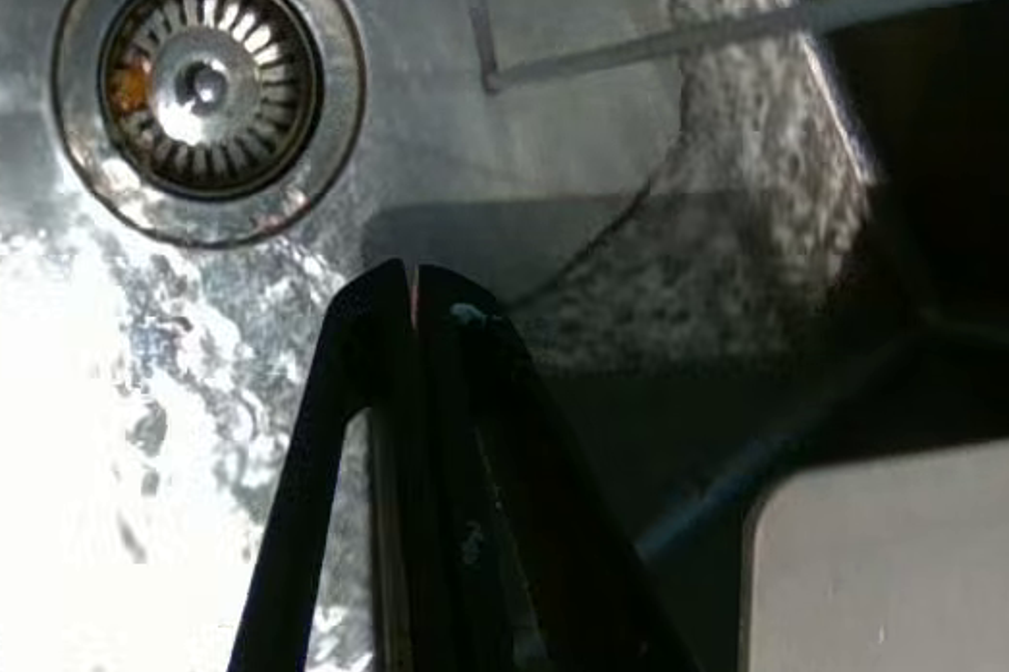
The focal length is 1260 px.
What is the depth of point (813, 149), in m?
0.546
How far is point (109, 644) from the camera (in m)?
0.476
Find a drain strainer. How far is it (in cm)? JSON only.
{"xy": [203, 49], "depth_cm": 45.7}
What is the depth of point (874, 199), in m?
0.559
